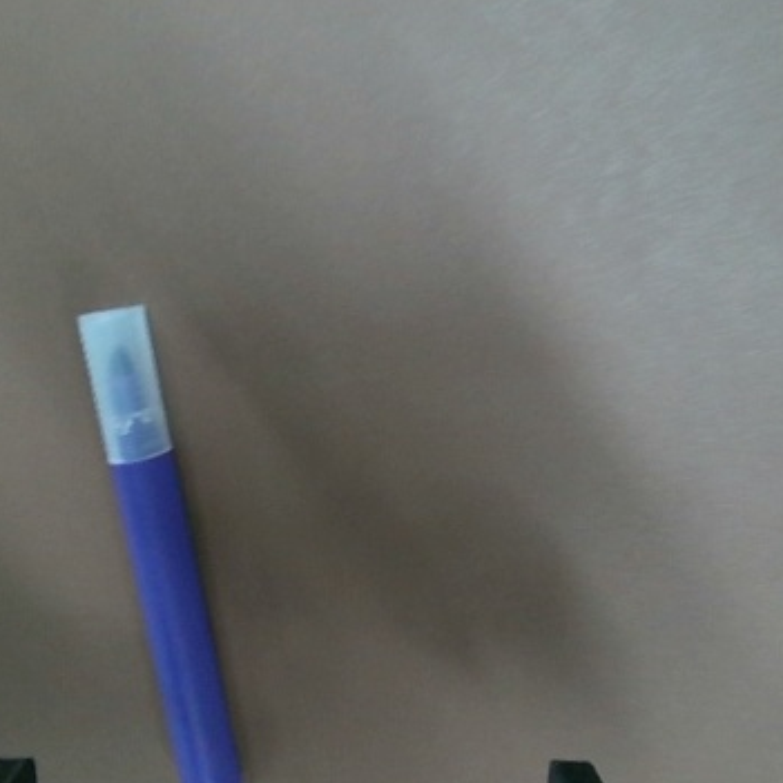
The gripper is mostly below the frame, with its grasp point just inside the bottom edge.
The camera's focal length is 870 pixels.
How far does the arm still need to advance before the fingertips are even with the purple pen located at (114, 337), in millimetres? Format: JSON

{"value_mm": 42}

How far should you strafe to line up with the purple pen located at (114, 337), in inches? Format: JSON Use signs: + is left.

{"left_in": 1.7}

